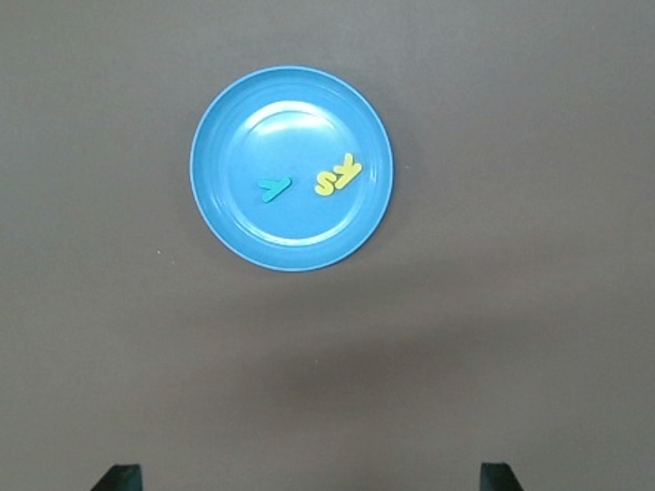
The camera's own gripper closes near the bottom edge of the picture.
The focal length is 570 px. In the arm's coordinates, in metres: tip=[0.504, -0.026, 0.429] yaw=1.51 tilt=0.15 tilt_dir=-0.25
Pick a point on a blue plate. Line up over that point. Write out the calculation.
Blue plate: pixel (291, 171)
Where the gripper would land: (350, 224)
Error right in the image ≈ -0.058 m
Error up in the image ≈ 0.054 m
Image right, in the arm's axes = (cos(yaw), sin(yaw)) = (cos(1.51), sin(1.51)) = (0.061, 0.998)
Image up, in the arm's axes = (-sin(yaw), cos(yaw)) = (-0.998, 0.061)
Move = error right × image right + error up × image up = -0.058 × (0.061, 0.998) + 0.054 × (-0.998, 0.061) = (-0.057, -0.055) m
Target = tip + move = (0.504, -0.026) + (-0.057, -0.055) = (0.447, -0.081) m
Length of the move = √((-0.057)² + (-0.055)²) = 0.079 m
Already lined up (within 0.02 m)? 0.079 ≥ 0.02, so no
